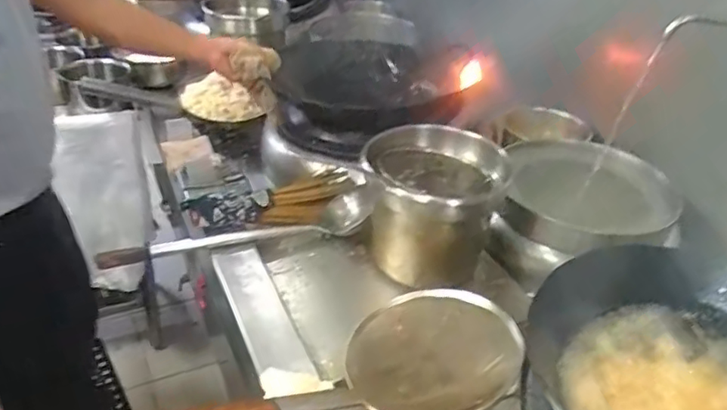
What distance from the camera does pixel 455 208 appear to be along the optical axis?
878mm

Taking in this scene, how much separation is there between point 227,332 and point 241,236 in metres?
0.984

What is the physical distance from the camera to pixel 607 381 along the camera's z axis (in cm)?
67.6

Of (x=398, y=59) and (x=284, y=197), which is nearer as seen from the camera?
(x=284, y=197)

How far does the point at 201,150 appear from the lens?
1250 millimetres

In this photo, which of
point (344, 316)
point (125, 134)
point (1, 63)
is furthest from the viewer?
point (125, 134)

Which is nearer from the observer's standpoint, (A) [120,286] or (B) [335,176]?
(B) [335,176]

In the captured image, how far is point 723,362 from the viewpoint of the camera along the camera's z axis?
0.729 metres

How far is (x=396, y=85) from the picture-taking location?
4.907 feet

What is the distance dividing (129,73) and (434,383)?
46.06 inches

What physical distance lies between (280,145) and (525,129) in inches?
22.99

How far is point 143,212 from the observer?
1.543 meters

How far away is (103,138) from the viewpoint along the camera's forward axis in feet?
4.594

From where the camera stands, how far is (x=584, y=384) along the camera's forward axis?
66.7 cm

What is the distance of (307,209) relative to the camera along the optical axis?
3.762ft

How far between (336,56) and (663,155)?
75.7cm

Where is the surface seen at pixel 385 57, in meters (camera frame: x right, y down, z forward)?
(0.055, -0.375, 1.513)

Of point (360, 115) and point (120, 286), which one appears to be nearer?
point (360, 115)

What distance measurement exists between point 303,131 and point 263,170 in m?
0.142

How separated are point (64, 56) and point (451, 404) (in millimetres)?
1332

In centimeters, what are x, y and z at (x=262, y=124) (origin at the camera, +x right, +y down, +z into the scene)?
(-24.5, -19.5, 144.7)

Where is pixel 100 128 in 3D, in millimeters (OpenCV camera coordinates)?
(-616, -179, 1396)

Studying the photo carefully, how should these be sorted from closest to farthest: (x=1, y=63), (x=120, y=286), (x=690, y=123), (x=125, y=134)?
1. (x=1, y=63)
2. (x=690, y=123)
3. (x=125, y=134)
4. (x=120, y=286)
